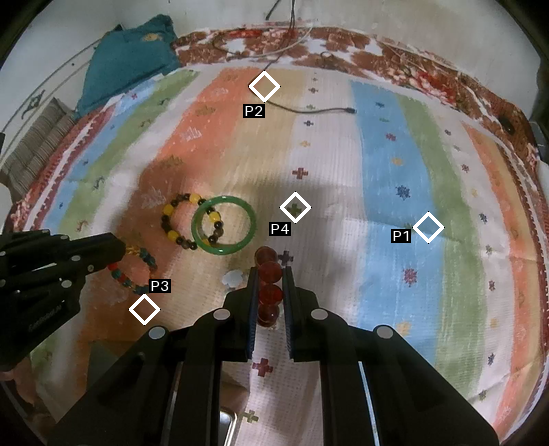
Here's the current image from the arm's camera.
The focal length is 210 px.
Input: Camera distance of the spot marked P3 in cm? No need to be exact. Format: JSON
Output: {"value_cm": 19}
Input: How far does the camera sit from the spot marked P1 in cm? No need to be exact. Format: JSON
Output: {"value_cm": 22}
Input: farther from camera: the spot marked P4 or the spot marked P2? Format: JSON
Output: {"value": "spot marked P2"}
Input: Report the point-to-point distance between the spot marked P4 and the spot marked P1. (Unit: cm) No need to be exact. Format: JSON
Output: {"value_cm": 18}
